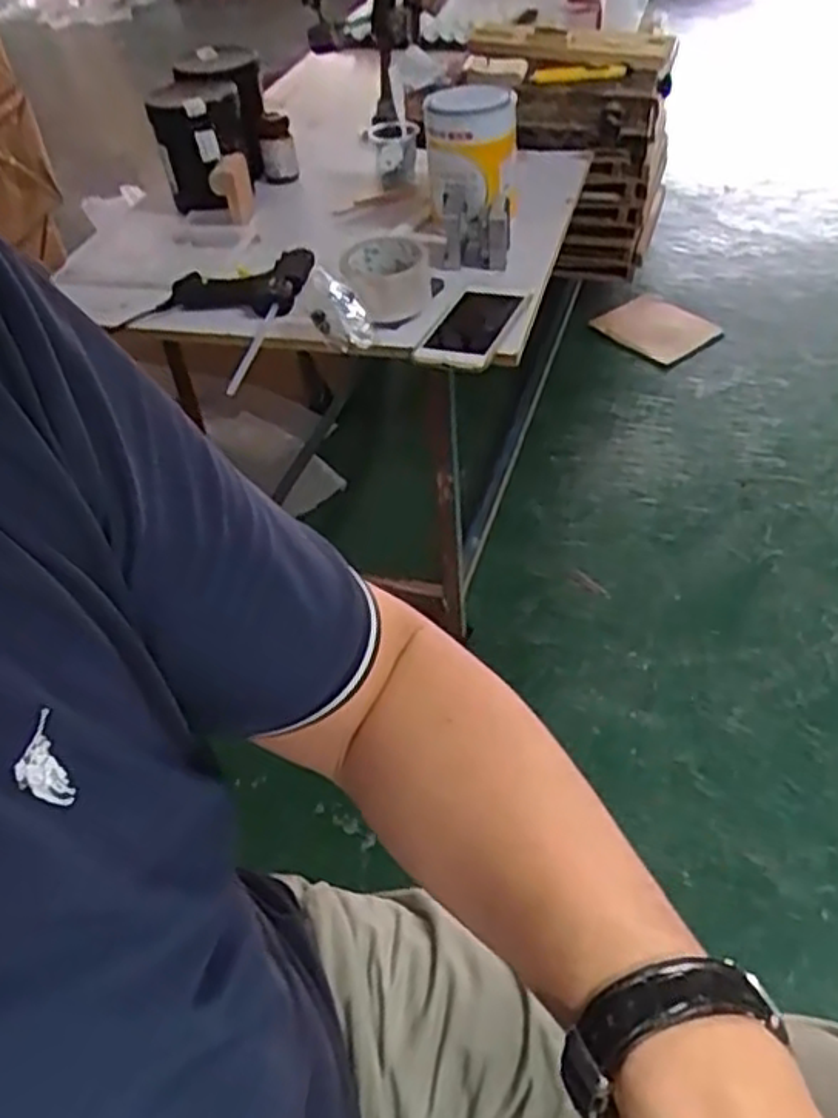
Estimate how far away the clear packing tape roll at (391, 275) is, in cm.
92.5
